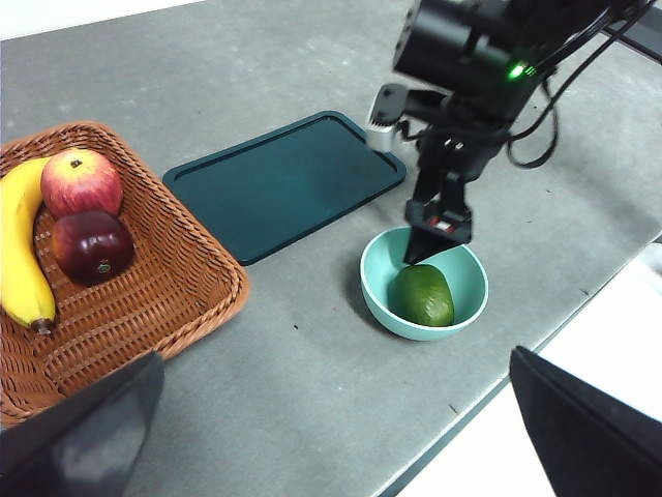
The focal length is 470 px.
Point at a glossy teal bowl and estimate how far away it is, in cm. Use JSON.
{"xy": [458, 263], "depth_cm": 46.8}
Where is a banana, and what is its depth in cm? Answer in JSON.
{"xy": [26, 295], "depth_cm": 37.7}
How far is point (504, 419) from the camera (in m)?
0.41
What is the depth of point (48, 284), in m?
0.40
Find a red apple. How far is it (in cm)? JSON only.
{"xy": [81, 181], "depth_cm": 42.8}
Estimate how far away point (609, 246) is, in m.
0.57
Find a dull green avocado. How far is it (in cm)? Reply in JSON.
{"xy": [419, 295], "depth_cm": 43.9}
